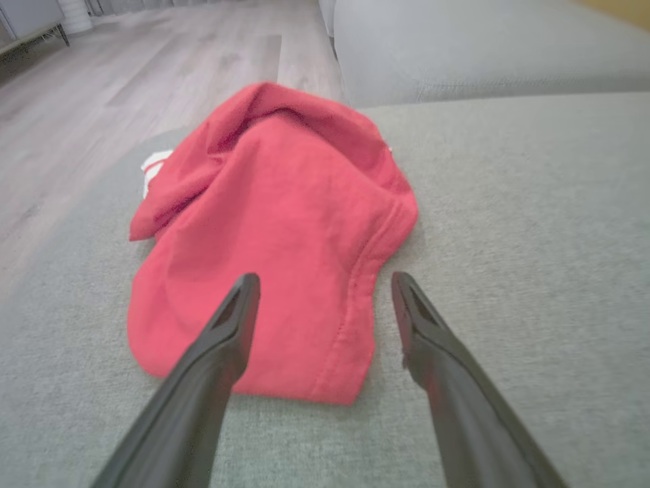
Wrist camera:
1. point 638,234 further than 30 cm from cam
A: Yes
B: No
B
2. How far off is point 321,291 from whoever took this picture?
A: 33.0 cm
B: 14.8 cm
C: 49.2 cm
D: 22.1 cm
B
3. What's the camera depth reading for point 359,469?
A: 6.2 cm
B: 12.6 cm
B
4. I want to know how far point 175,386 is from the camera.
A: 6.3 cm
B: 3.9 cm
C: 10.1 cm
D: 2.4 cm
A
5. depth from camera for point 69,28
A: 49.7 cm
B: 521.5 cm
C: 108.8 cm
D: 238.1 cm
D
6. In this picture, how far from the camera is point 34,322?
A: 10.1 cm
B: 20.0 cm
B
7. What is the distance between the camera and point 573,295?
A: 7.7 cm
B: 16.8 cm
C: 3.5 cm
B
